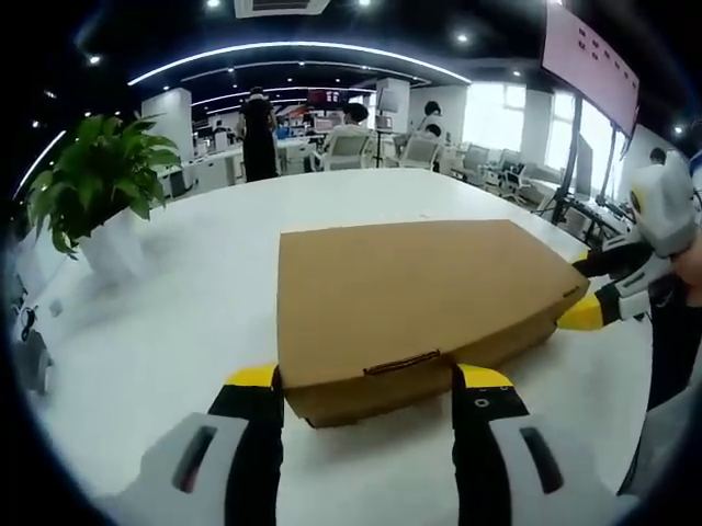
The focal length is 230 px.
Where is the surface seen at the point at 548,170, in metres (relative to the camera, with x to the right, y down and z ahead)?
(3.307, -1.722, 2.875)

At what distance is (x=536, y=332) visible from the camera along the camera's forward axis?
150 mm

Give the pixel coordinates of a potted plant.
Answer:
[100, 192]

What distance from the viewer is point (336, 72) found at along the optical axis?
4.558 m

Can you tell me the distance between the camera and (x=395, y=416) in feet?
0.508

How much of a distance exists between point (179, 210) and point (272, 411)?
2.603 feet

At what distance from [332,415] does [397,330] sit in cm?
6.7

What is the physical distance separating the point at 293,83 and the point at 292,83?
3.2cm

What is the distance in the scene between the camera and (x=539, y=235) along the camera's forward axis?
48.0cm

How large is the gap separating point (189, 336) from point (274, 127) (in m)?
2.713

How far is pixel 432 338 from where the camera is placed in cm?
11.3

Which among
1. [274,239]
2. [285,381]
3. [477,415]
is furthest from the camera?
[274,239]

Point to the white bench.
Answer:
(166, 329)

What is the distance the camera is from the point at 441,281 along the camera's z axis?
15.1cm

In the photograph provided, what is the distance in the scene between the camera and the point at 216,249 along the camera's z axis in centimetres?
36.1

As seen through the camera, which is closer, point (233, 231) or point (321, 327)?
point (321, 327)

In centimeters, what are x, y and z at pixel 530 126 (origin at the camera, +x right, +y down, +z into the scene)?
(321.9, -271.2, 297.8)

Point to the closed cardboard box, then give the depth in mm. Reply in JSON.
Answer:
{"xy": [423, 292], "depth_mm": 142}

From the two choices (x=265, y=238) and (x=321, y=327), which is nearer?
(x=321, y=327)

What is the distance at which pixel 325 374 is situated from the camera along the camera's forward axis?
0.096 metres
